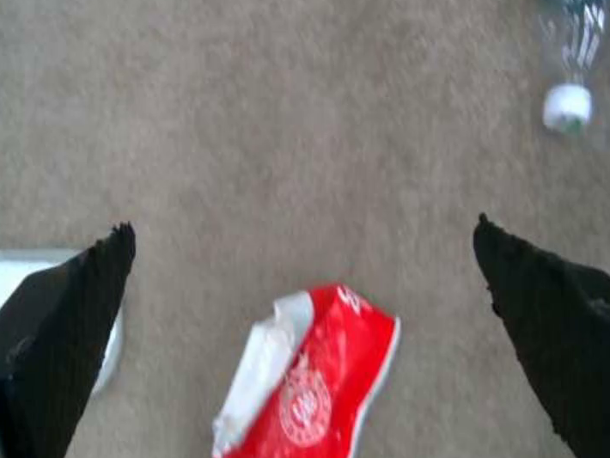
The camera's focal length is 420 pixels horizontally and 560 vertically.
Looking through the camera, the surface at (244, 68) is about 0.360 m away.
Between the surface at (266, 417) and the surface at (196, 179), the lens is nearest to the surface at (266, 417).
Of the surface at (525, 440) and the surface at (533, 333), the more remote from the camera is the surface at (525, 440).
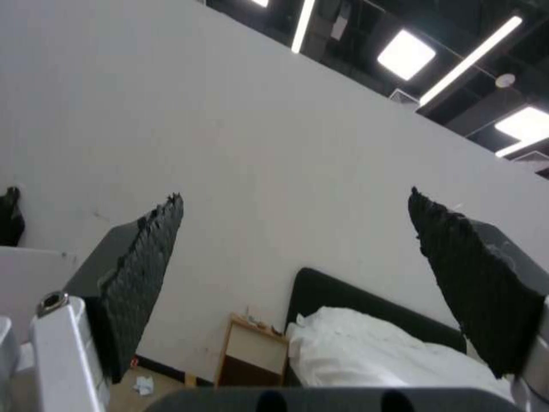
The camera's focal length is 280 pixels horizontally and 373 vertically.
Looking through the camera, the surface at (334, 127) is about 2.209 m away.
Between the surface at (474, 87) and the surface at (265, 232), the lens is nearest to the surface at (265, 232).
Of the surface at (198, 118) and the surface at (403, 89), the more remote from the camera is the surface at (403, 89).
